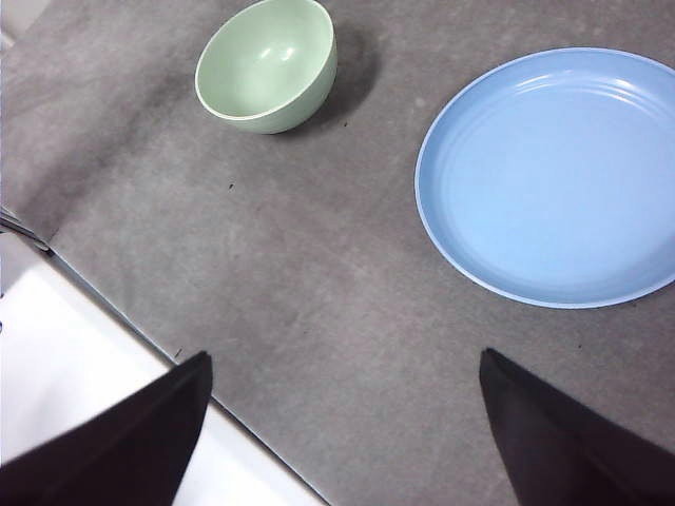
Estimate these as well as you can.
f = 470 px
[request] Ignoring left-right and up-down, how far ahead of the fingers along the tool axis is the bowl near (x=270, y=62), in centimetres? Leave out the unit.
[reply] 41.2
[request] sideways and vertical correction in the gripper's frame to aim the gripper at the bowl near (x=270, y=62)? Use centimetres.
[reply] 7.6 left, then 7.6 up
